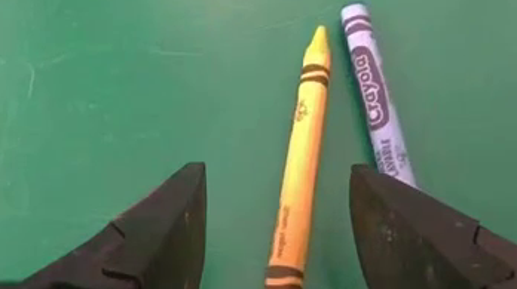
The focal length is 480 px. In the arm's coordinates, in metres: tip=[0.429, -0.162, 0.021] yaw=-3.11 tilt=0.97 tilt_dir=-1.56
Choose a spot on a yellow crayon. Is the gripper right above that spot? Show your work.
Yellow crayon: at (294, 183)
Spot straight below the gripper: (275, 206)
Gap right in the picture: about 0.005 m
Gap up in the picture: about 0.006 m
Picture right, in the arm's axes = (cos(yaw), sin(yaw)) = (cos(-3.11), sin(-3.11)) = (-1.000, -0.032)
Picture up, in the arm's axes = (-sin(yaw), cos(yaw)) = (0.032, -1.000)
Move = gap right * picture right + gap up * picture up = 0.005 * (-1.000, -0.032) + 0.006 * (0.032, -1.000) = (-0.005, -0.006) m
Goal = tip + move = (0.429, -0.162) + (-0.005, -0.006) = (0.424, -0.168) m
Distance to move = sqrt((-0.005)^2 + (-0.006)^2) = 0.008 m
Lined up (within 0.02 m)? 0.008 < 0.02, so yes
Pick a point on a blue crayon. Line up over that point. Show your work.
Blue crayon: at (376, 97)
Spot straight below the gripper: (275, 206)
Gap right in the picture: about 0.030 m
Gap up in the picture: about 0.032 m
Picture right, in the arm's axes = (cos(yaw), sin(yaw)) = (cos(-3.11), sin(-3.11)) = (-1.000, -0.032)
Picture up, in the arm's axes = (-sin(yaw), cos(yaw)) = (0.032, -1.000)
Move = gap right * picture right + gap up * picture up = 0.030 * (-1.000, -0.032) + 0.032 * (0.032, -1.000) = (-0.029, -0.033) m
Goal = tip + move = (0.429, -0.162) + (-0.029, -0.033) = (0.400, -0.195) m
Distance to move = sqrt((-0.029)^2 + (-0.033)^2) = 0.044 m
Lined up before moving (within 0.02 m)? 0.044 >= 0.02, so no
